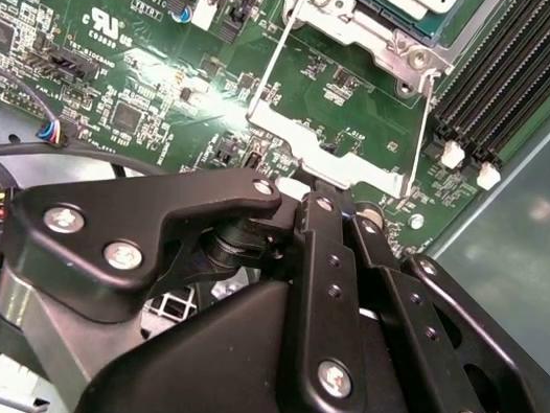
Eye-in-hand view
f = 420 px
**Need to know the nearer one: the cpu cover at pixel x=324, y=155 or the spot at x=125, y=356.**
the spot at x=125, y=356

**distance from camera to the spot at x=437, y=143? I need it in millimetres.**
172 mm

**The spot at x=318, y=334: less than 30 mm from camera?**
no

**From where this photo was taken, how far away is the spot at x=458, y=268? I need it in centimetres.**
19.5 cm

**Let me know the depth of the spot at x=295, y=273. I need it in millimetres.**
95 mm

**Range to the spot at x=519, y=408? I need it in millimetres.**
87 mm

